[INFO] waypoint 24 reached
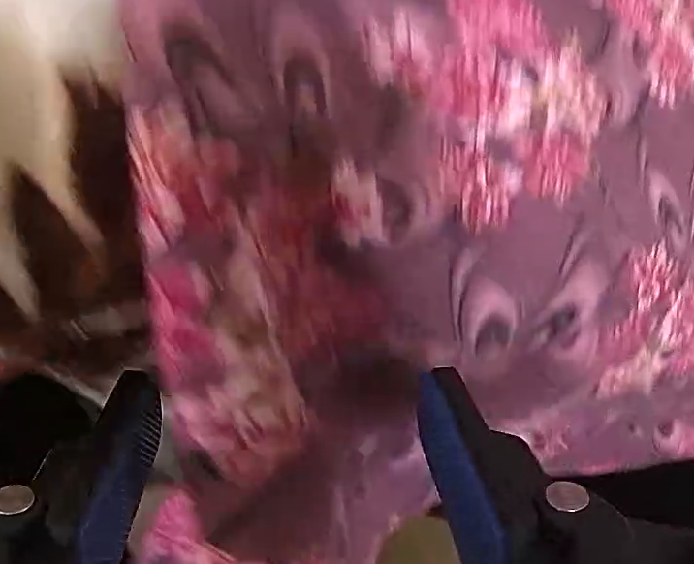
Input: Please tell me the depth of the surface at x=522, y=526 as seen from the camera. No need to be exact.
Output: 3 in.
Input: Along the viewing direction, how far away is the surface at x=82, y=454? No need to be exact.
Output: 3 in.
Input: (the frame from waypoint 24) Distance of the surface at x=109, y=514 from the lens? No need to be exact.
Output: 3 in.
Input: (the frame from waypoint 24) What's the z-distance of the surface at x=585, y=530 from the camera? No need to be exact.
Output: 3 in.
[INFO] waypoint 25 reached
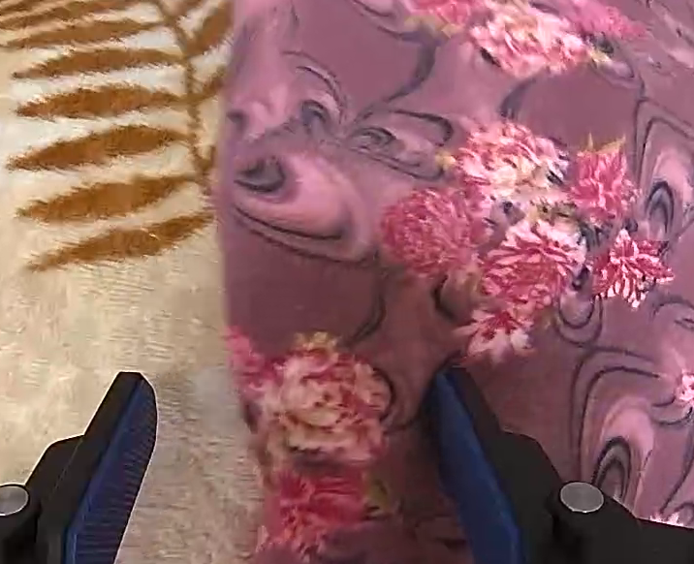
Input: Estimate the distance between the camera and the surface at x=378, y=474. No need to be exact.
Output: 5 in.
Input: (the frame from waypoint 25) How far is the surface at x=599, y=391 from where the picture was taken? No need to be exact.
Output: 5 in.
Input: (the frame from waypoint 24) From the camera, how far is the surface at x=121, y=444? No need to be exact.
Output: 4 in.
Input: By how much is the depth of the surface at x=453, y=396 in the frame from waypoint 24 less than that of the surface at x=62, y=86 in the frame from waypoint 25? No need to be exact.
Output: 3 in.
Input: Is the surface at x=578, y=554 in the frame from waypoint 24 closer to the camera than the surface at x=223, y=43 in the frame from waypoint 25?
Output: Yes.
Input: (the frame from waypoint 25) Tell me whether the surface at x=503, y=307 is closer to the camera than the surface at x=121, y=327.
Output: Yes.
